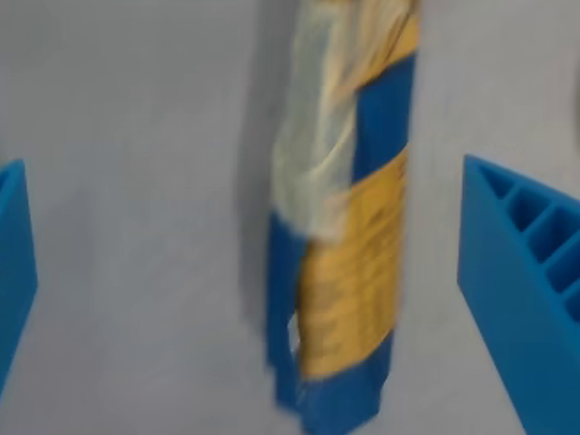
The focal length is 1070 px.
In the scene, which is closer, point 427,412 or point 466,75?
point 466,75

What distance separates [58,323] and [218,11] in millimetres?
100

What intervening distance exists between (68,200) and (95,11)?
5.2 centimetres

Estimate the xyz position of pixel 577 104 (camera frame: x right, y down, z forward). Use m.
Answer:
(0.074, -0.029, 0.283)

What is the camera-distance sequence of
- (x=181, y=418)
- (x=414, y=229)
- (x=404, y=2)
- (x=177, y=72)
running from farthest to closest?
(x=181, y=418), (x=414, y=229), (x=177, y=72), (x=404, y=2)

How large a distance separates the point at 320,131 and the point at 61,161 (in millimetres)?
78

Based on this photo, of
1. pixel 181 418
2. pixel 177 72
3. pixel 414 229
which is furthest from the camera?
pixel 181 418

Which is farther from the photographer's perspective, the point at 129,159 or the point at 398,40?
the point at 129,159

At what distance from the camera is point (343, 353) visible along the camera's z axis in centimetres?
27.1

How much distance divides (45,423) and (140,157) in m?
0.088

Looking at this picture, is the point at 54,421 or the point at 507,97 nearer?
the point at 507,97

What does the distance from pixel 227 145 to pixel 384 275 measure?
0.053 meters

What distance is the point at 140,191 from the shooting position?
0.939 feet

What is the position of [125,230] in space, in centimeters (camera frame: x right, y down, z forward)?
(-4.5, 0.4, 29.1)

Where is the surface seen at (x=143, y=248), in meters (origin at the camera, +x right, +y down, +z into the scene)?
(-0.040, 0.009, 0.293)

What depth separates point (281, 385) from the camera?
27.9 cm

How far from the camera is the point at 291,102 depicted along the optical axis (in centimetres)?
25.5

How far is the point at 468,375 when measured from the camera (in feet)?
1.032

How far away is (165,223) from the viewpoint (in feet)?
0.953

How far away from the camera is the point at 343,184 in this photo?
0.821 ft

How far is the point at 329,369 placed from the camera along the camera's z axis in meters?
0.271

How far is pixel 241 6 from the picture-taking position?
267 mm
